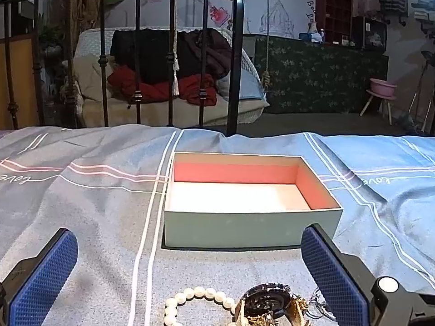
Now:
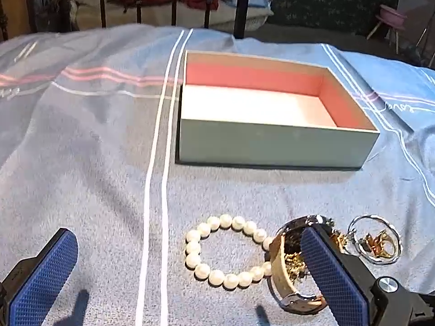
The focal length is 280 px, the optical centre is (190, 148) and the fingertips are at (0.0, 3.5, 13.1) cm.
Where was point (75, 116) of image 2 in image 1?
[79, 205]
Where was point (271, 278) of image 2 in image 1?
out of view
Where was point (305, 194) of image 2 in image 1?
[274, 269]
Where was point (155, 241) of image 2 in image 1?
[140, 306]
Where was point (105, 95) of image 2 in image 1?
[104, 189]
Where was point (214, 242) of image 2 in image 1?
[189, 308]
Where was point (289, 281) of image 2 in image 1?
out of view
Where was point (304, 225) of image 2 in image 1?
[263, 290]
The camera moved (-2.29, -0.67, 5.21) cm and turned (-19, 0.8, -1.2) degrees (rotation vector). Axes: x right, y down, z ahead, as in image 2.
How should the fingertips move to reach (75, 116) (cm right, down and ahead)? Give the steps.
Match in image 1: (79, 205)
Lens distortion: too large to triangulate
Depth ≈ 28.3 cm
Right of the camera ≈ -12.4 cm
Down from the camera ≈ -3.5 cm
Offset = (right, down, depth) - fingertips = (-12.4, -3.5, 28.3) - (0.0, 3.5, 13.1) = (-12.4, -7.0, 15.2) cm
Is that point where the fingertips would close? no
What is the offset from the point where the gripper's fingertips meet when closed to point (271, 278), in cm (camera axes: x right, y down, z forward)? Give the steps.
Match in image 1: out of view, so can't triangulate
Depth ≈ 16.6 cm
Right of the camera ≈ 5.4 cm
Down from the camera ≈ 8.6 cm
Offset = (right, down, depth) - fingertips = (5.4, 8.6, 16.6) - (0.0, 3.5, 13.1) = (5.4, 5.1, 3.5) cm
Is that point where the fingertips would close? no
